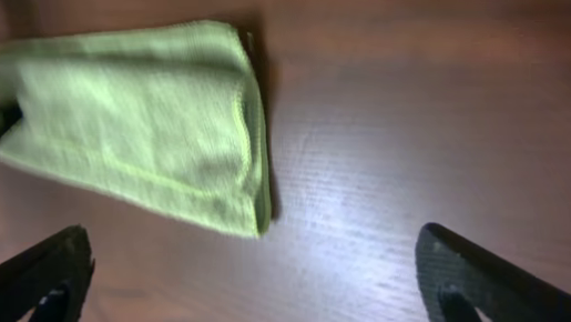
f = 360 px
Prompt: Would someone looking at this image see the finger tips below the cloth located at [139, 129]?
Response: yes

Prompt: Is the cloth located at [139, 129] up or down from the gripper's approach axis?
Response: down

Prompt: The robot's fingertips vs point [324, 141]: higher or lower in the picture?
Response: lower

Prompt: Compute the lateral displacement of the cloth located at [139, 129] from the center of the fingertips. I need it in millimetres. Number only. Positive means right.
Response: -74

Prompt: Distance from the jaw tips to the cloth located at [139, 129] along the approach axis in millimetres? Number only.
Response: 144

